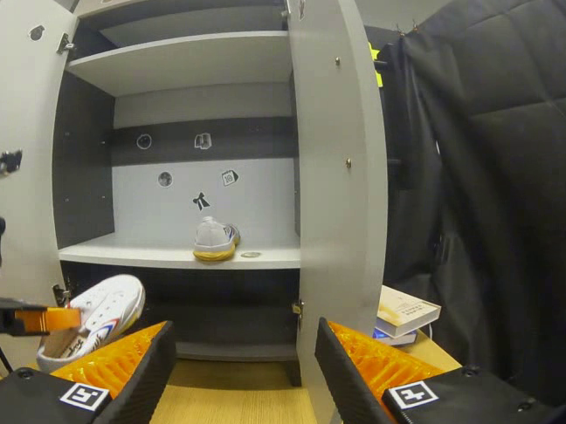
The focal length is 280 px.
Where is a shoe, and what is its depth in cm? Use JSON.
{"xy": [219, 235], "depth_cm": 42.1}
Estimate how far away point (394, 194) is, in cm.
94.7
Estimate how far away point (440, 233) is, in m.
0.91
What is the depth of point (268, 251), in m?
0.49
